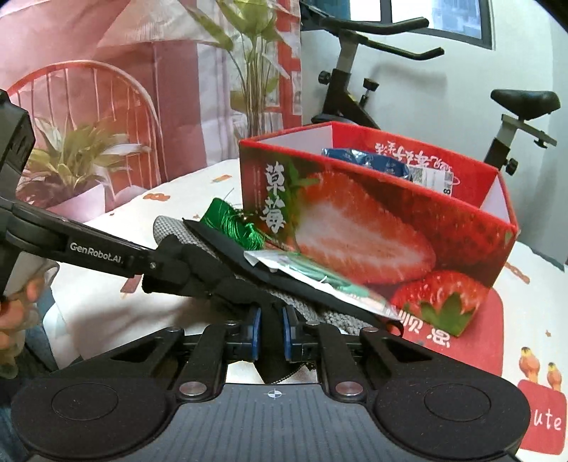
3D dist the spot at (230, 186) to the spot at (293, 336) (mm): 445
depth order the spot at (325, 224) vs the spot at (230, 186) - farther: spot at (230, 186)
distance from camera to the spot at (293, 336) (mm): 96
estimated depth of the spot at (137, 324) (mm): 235
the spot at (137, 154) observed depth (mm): 454
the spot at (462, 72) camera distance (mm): 642
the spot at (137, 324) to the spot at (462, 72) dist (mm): 1210
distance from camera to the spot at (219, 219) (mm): 296
